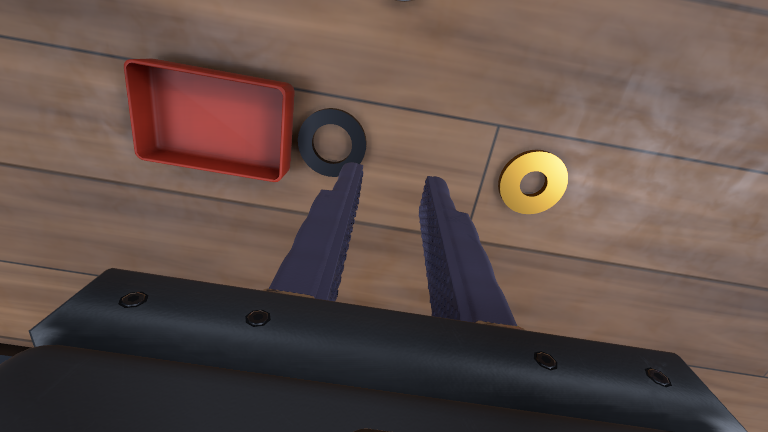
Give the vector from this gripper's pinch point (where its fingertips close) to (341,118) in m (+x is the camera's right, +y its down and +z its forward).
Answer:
(-0.045, -0.079, 0.139)

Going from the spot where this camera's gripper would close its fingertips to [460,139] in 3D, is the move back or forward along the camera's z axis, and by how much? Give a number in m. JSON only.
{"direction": "forward", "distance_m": 0.152}

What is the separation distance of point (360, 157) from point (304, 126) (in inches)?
2.44

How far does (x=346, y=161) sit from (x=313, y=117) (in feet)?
0.173

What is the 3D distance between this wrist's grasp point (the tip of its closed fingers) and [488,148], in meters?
0.193

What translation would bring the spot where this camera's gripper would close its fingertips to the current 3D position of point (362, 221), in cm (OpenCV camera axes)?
(-2.9, 2.2, 19.4)

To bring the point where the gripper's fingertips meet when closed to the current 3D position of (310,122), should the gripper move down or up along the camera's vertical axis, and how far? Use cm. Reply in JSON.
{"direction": "up", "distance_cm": 7.5}

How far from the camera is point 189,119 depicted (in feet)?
1.170

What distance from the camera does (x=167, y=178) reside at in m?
0.387

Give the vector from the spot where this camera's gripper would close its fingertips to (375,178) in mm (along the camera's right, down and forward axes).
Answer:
(-13, -24, 172)

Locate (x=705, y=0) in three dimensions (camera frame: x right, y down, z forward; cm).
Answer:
(27.2, -18.2, 30.5)

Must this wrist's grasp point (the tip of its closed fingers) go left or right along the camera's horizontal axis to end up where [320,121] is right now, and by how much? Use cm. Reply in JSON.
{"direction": "left", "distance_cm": 6.6}

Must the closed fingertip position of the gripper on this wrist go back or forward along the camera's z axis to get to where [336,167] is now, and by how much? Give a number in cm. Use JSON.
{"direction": "forward", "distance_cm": 16.0}

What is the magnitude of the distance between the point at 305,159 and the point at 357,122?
0.066 meters

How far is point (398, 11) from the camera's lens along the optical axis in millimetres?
315

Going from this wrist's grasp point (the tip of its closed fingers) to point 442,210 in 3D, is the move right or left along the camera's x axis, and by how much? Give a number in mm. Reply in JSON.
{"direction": "right", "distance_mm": 22}

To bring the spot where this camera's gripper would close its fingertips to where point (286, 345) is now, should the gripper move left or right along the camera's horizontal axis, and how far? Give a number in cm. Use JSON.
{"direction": "left", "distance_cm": 2.2}

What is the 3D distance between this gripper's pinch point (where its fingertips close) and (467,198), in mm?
198

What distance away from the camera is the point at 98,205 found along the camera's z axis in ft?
1.322

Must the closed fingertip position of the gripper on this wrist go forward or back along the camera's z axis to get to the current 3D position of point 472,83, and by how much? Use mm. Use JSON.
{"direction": "forward", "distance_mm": 130}
